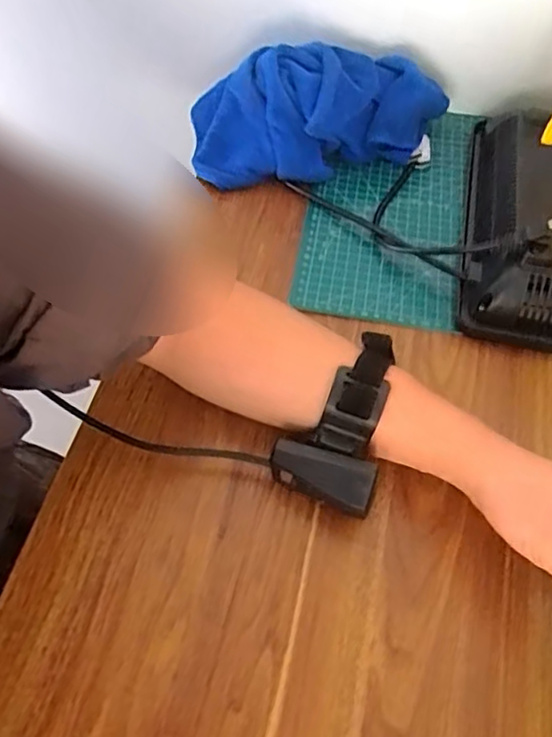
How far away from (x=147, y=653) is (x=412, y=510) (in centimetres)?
18.6

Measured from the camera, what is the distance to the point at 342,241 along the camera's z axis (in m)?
0.56

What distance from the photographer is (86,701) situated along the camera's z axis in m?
0.36

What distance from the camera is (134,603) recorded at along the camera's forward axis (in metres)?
0.39

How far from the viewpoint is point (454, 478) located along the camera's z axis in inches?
15.23

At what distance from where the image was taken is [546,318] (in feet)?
1.64

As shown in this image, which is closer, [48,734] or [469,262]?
[48,734]

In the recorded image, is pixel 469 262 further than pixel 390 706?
Yes

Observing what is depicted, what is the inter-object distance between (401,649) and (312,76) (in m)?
0.47

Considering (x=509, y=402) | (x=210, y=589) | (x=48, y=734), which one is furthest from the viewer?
(x=509, y=402)

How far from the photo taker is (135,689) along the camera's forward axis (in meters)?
0.37

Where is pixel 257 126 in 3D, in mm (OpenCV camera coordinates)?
(-17, -226, 589)

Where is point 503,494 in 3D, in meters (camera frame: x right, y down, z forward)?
(0.135, 0.074, 0.369)

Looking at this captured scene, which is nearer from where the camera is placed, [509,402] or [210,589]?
[210,589]

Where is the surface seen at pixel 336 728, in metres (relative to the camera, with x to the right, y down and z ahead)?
(0.034, 0.200, 0.355)

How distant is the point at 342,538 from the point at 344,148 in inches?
14.82

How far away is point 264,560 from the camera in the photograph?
0.41 m

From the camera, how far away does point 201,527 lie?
0.42m

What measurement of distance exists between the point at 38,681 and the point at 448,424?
27.8 centimetres

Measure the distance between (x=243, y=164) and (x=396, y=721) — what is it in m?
0.46

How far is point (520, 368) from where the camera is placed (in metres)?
0.48

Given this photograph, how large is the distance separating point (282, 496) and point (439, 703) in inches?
6.07

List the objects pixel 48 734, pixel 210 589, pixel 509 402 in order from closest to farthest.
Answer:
1. pixel 48 734
2. pixel 210 589
3. pixel 509 402
